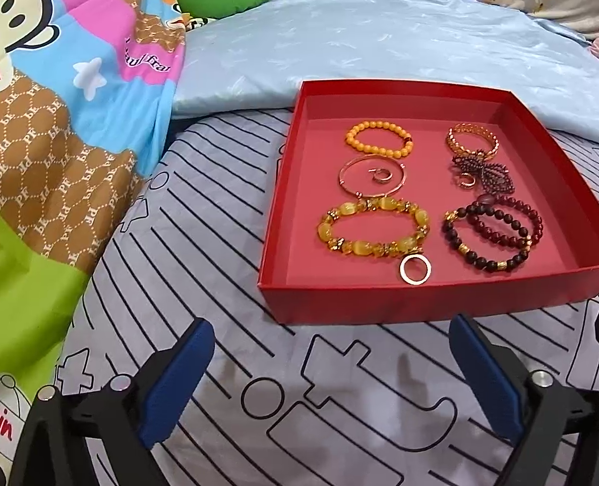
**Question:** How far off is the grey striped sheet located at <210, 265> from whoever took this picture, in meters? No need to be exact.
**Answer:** around 0.22m

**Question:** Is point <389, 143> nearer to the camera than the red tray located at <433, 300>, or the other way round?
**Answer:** the red tray located at <433, 300>

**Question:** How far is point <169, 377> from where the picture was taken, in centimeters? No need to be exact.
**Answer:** around 8cm

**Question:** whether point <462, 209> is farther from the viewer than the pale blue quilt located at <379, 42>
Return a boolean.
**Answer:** false

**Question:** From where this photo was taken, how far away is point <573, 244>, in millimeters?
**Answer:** around 173mm

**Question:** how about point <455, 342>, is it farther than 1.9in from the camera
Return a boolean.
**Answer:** true

